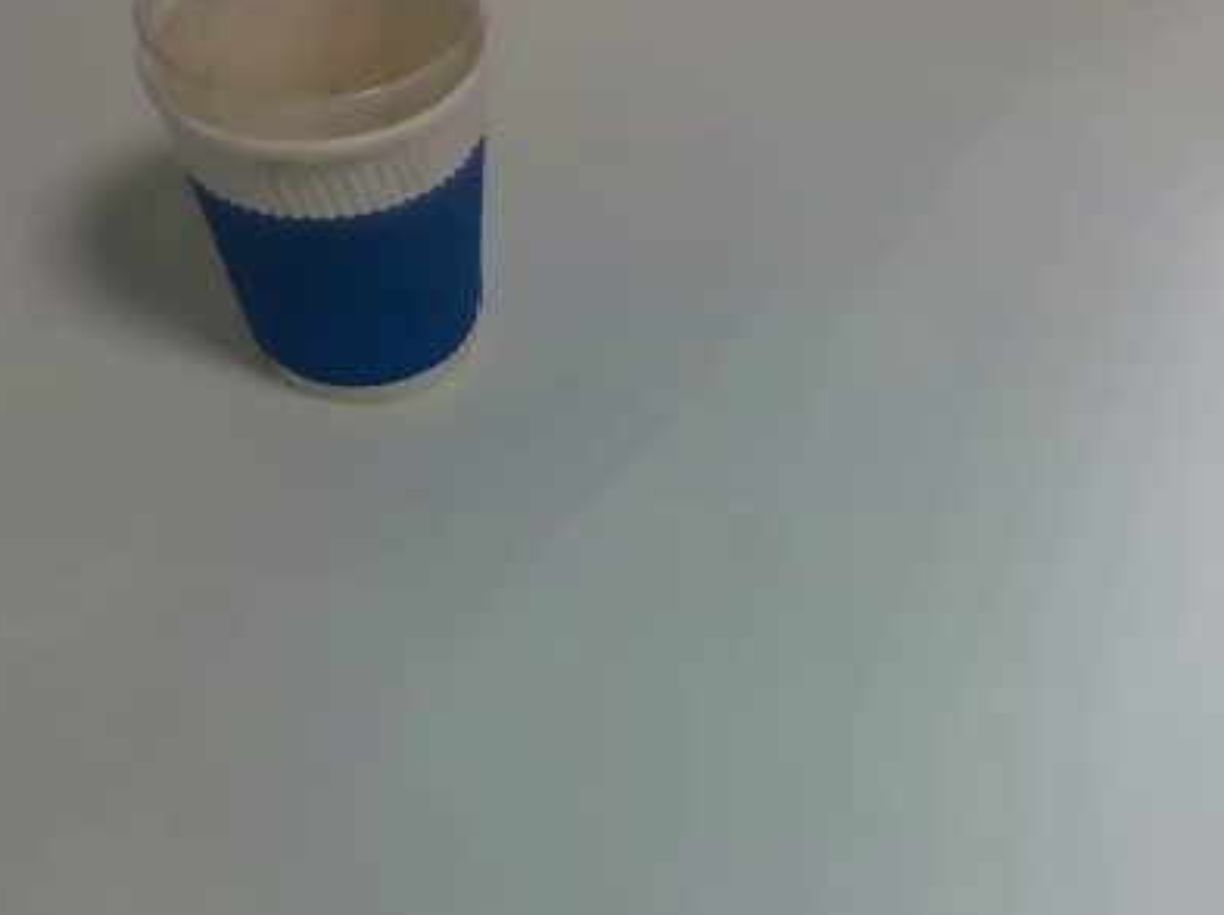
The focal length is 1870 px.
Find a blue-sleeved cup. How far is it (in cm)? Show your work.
Location: (316, 48)
Endpoints: (182, 158), (484, 158)
Size in pixels = 484 − 182 = 302 px
Real size ≈ 6.6 cm
Distance from the camera = focal length × real size / size in pixels = 1870 × 6.6 / 302 = 40.9 cm
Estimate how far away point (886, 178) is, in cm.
51.9
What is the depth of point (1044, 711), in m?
0.408
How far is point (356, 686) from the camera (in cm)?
40.8
